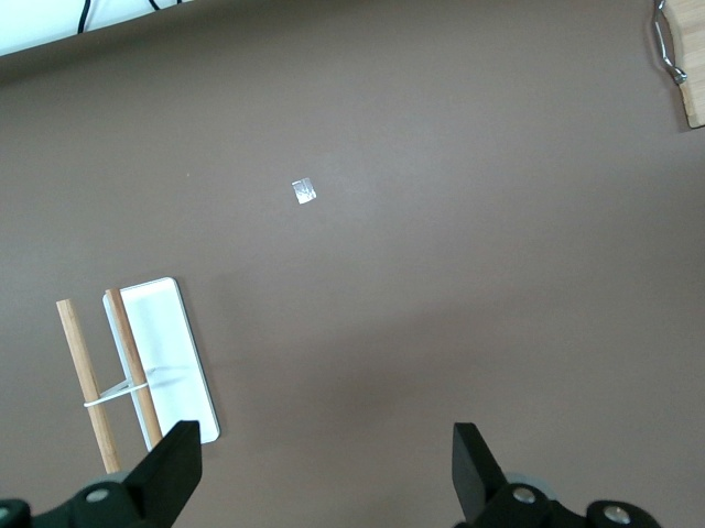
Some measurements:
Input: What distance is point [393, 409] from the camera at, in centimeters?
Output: 59.2 cm
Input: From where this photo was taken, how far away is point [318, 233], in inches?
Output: 22.9 in
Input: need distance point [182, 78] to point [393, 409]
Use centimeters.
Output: 53.8 cm
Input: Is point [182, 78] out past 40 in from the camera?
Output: no
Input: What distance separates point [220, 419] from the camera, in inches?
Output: 23.7 in
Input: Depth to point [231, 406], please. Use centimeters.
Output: 60.0 cm
